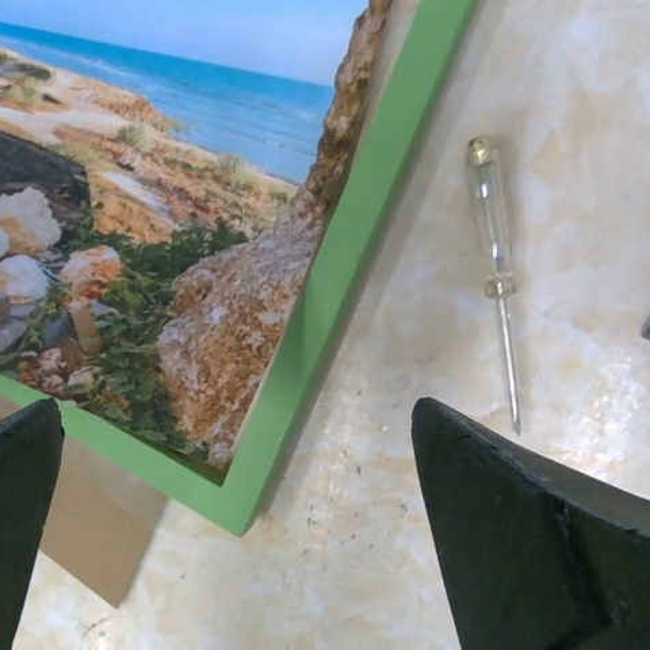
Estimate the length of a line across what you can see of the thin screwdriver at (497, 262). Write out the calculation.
True span ≈ 13.9 cm
Edge pixels: (480, 137), (520, 431)
Span in pixels = sqrt((520 - 480)^2 + (431 - 137)^2) = 297 px
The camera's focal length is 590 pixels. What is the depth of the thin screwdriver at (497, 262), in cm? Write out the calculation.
Distance from the camera = focal length * true span / span in pixels = 590 * 13.9 / 297 = 27.6 cm
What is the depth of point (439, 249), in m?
0.29
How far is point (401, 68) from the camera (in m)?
0.27
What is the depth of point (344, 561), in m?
0.32
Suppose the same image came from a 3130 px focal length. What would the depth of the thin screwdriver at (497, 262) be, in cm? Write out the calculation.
Distance from the camera = focal length * true span / span in pixels = 3130 * 13.9 / 297 = 146.5 cm
